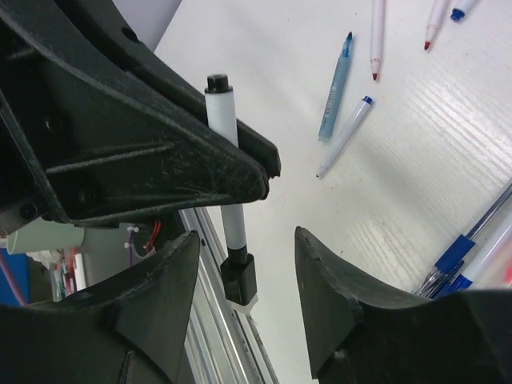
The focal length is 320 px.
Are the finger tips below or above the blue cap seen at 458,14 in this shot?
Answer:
In the shot, the finger tips are below the blue cap seen at 458,14.
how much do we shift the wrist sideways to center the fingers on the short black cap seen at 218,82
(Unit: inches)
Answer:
The TCP must translate sideways to align with the short black cap seen at 218,82, by 0.3 inches to the left.
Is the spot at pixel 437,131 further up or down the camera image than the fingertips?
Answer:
The spot at pixel 437,131 is further up in the camera image.
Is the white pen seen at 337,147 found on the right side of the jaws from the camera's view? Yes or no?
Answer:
Yes
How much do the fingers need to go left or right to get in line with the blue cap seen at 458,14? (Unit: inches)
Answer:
Lining my fingers up with the blue cap seen at 458,14 takes a sideways move of 6.1 inches to the right.
